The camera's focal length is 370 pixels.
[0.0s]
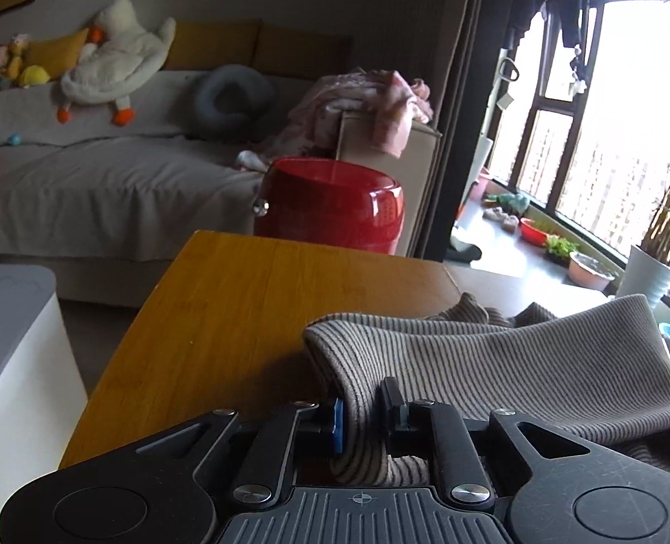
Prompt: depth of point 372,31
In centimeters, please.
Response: approx. 139.8 centimeters

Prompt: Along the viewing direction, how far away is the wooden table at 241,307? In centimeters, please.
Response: approx. 27.2 centimeters

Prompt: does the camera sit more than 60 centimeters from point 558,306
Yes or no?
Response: no

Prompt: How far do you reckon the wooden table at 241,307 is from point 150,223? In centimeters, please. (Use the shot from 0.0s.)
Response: approx. 69.2 centimeters

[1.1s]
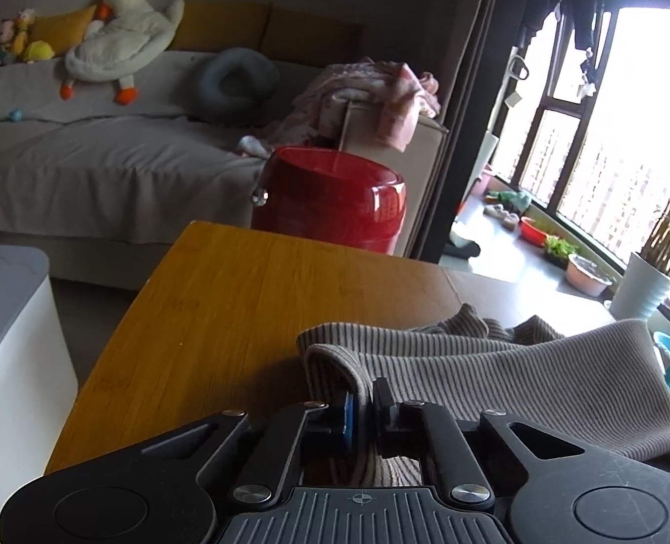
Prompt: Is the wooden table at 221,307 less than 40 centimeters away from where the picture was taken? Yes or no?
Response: yes

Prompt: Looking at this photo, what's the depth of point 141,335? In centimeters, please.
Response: approx. 21.3 centimeters

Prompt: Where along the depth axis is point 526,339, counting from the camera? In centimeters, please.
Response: approx. 24.2 centimeters

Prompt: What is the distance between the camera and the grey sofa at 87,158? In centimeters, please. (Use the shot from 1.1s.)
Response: approx. 77.8 centimeters

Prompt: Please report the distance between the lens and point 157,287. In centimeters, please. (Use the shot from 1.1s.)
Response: approx. 25.9 centimeters

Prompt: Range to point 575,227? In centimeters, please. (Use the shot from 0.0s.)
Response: approx. 237.4 centimeters

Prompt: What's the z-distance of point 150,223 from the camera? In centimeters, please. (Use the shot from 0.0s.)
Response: approx. 82.8 centimeters

